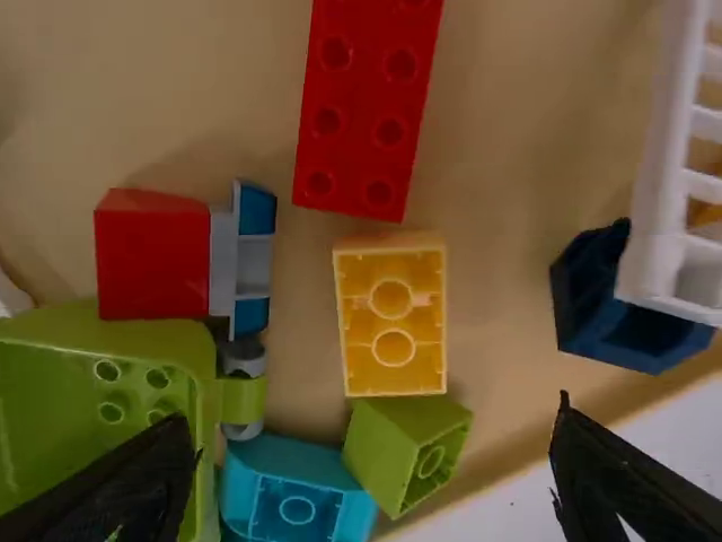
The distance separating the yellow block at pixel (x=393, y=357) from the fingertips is 4 cm.
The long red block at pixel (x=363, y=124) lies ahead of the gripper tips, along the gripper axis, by 5 cm.
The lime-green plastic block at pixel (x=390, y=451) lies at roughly 14 cm from the camera.
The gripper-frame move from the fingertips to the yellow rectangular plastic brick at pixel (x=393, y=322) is 1 cm to the right, 0 cm up and 4 cm forward.
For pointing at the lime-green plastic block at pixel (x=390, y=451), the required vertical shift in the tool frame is down.
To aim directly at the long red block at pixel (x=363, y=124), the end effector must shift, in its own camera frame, up.
